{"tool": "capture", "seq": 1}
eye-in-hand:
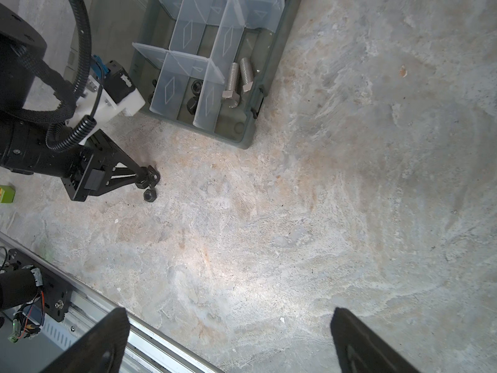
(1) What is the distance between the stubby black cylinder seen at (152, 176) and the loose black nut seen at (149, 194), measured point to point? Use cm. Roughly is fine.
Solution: Approximately 3 cm
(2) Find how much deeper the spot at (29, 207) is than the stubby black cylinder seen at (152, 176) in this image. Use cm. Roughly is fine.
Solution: Approximately 8 cm
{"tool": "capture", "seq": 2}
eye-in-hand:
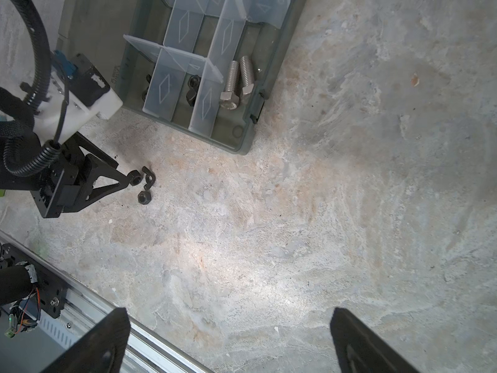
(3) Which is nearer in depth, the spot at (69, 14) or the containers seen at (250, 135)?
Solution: The containers seen at (250, 135)
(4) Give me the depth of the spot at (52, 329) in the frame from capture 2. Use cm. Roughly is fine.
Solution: Approximately 36 cm
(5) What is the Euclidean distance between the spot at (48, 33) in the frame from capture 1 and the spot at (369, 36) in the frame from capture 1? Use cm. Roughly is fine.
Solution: Approximately 60 cm
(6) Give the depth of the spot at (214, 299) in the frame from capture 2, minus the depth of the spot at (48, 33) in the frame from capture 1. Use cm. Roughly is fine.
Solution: -14 cm
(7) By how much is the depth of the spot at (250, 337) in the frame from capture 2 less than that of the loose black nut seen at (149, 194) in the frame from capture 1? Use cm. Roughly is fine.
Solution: 5 cm
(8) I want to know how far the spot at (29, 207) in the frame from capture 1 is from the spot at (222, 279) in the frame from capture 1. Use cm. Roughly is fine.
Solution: Approximately 47 cm
